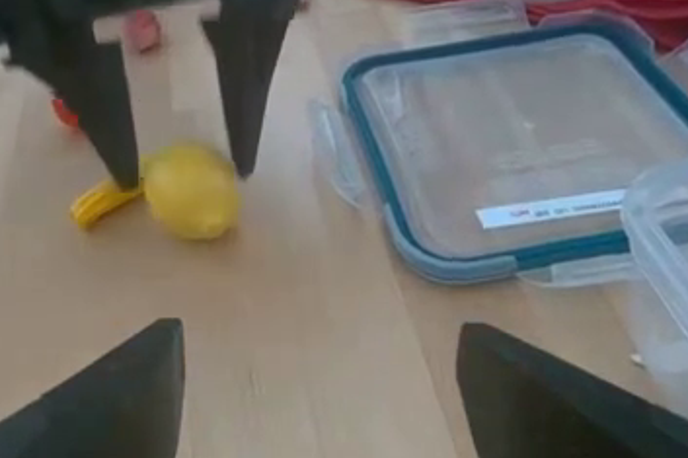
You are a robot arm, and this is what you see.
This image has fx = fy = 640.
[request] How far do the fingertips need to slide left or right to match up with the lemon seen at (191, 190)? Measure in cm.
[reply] Roughly 4.2 cm left for the lemon seen at (191, 190).
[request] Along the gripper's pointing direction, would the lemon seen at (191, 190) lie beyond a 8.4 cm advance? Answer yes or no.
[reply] Yes.
